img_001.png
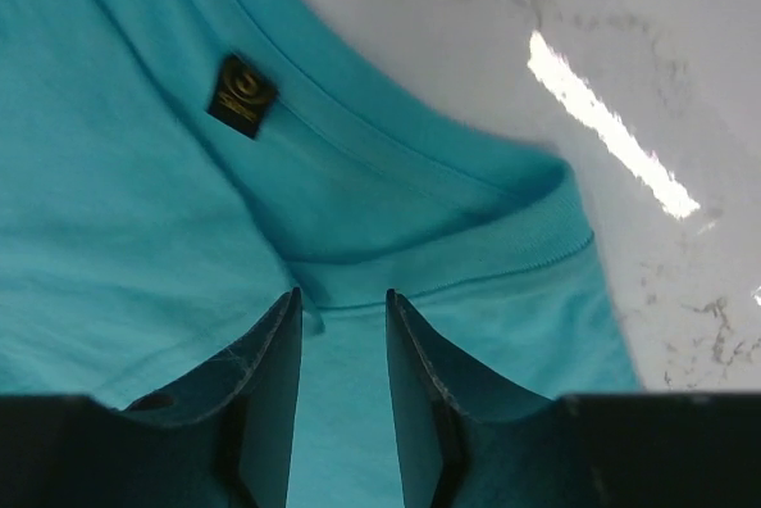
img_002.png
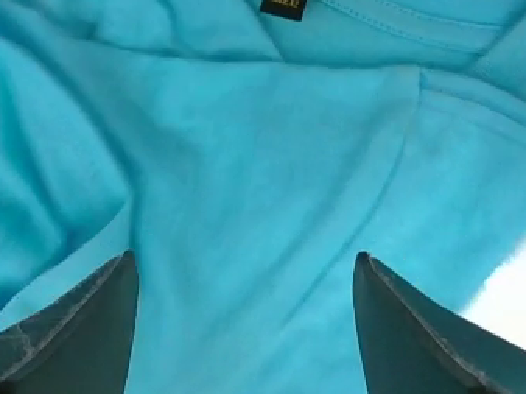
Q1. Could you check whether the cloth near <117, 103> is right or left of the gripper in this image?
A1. left

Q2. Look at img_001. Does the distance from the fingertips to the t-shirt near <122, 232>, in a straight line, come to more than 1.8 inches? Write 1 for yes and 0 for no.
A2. 1

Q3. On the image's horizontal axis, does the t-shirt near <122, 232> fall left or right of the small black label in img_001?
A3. left

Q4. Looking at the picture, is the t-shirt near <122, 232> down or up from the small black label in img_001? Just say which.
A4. down

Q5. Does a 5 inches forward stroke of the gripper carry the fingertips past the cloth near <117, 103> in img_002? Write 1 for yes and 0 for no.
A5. 1

